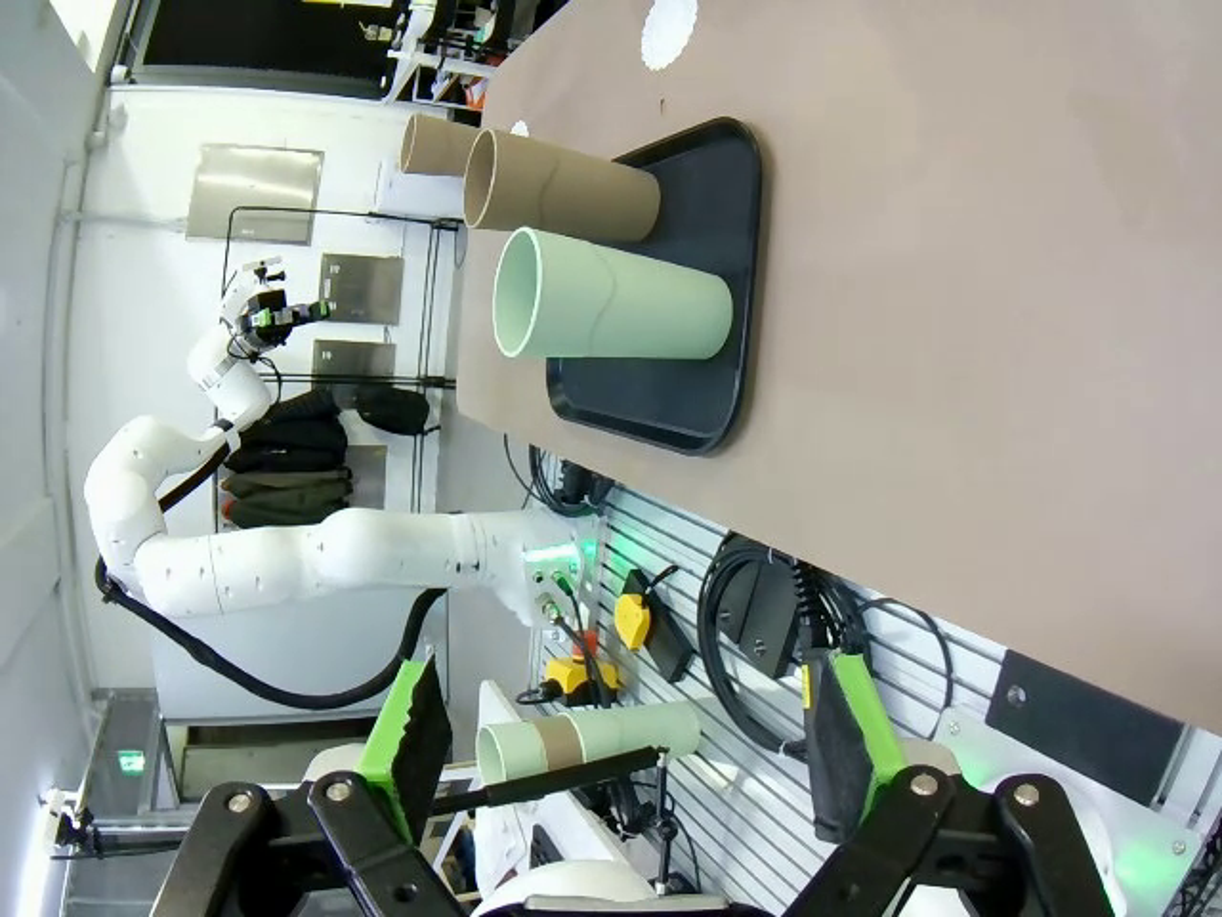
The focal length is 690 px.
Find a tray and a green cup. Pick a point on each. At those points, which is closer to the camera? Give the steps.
Tray: at (695, 383), depth ≈ 53.8 cm
Green cup: at (611, 306), depth ≈ 44.2 cm
Compare the depths: 44.2 < 53.8
Closer to the camera: green cup
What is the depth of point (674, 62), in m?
0.55
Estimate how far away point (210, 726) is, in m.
4.14
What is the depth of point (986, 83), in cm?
29.0
